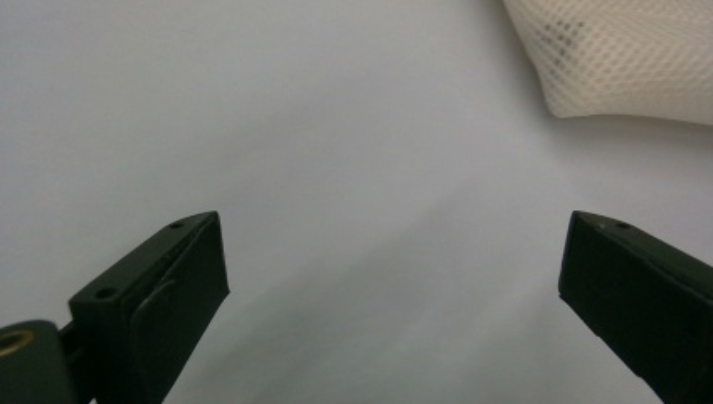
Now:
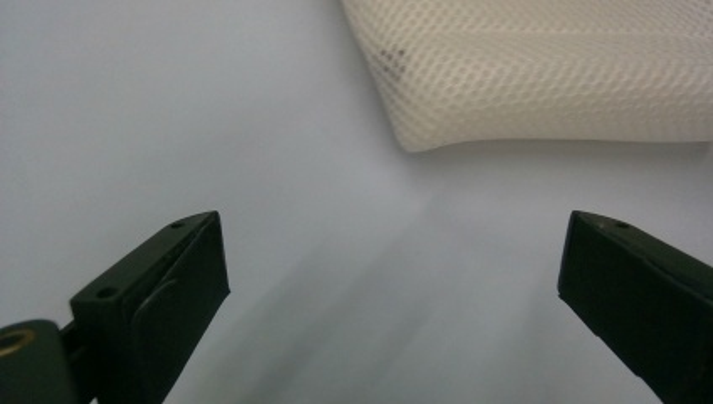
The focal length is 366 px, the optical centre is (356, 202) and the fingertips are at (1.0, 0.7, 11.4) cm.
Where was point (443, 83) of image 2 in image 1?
[608, 55]
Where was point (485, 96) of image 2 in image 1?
[648, 70]
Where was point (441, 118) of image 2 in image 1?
[600, 88]
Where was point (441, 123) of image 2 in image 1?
[599, 92]
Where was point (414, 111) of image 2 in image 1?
[574, 80]
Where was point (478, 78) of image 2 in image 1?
[643, 53]
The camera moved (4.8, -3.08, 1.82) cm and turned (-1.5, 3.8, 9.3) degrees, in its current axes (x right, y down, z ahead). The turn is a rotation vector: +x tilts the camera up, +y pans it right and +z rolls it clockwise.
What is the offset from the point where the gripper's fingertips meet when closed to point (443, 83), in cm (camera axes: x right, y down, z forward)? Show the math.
In image 1: (608, 55)
Lens distortion: small
With the camera's turn undone = (608, 55) rotated by (1.5, -3.8, -9.3) degrees = (550, 14)
Parallax in x = 550 - 443 = 107 px
Pixels from centre = 550 - 356 = 194 px
Depth = (focal length * move right - pixels from centre * move ahead) / parallax = (366 * 4.8 - 194 * 1.82) / 107 = (1756.8 - 353.08) / 107 = 1403.72 / 107 = 13.1 cm
Right of the camera = (x - centre x) * depth / focal length = (443 - 356) * 13.1 / 366 = 3.1 cm
Down from the camera = (y - centre y) * depth / focal length = (83 - 202) * 13.1 / 366 = -4.3 cm
From the fingertips = (right, down, depth) - fingertips = (3.1, -4.3, 13.1) - (1.0, 0.7, 11.4) = (2.1, -5.0, 1.7) cm
Would closing now pinch that exact spot? no
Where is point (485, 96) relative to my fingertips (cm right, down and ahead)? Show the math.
In image 1: (648, 70)
Lens distortion: small
With the camera's turn undone = (648, 70) rotated by (1.5, -3.8, -9.3) degrees = (589, 23)
Parallax in x = 589 - 485 = 104 px
Pixels from centre = 589 - 356 = 233 px
Depth = (focal length * move right - pixels from centre * move ahead) / parallax = (366 * 4.8 - 233 * 1.82) / 104 = (1756.8 - 424.06) / 104 = 1332.74 / 104 = 12.8 cm
Right of the camera = (x - centre x) * depth / focal length = (485 - 356) * 12.8 / 366 = 4.5 cm
Down from the camera = (y - centre y) * depth / focal length = (96 - 202) * 12.8 / 366 = -3.7 cm
From the fingertips = (right, down, depth) - fingertips = (4.5, -3.7, 12.8) - (1.0, 0.7, 11.4) = (3.5, -4.4, 1.4) cm
Would closing now pinch that exact spot? no
